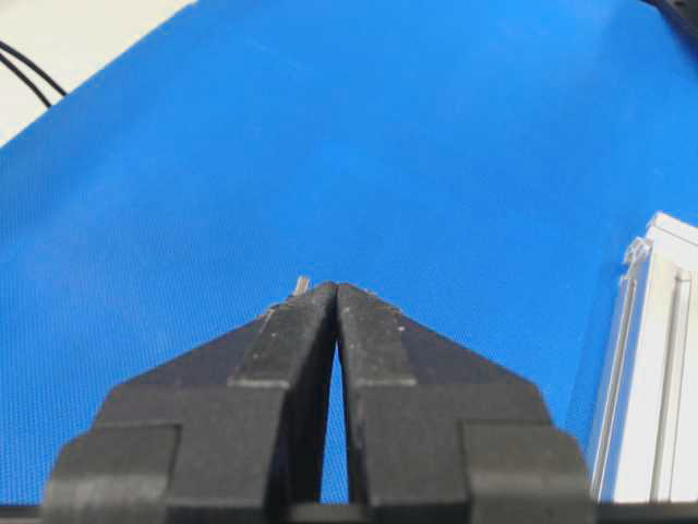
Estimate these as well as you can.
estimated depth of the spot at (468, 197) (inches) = 12.8
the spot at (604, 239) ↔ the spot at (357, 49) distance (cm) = 15.2
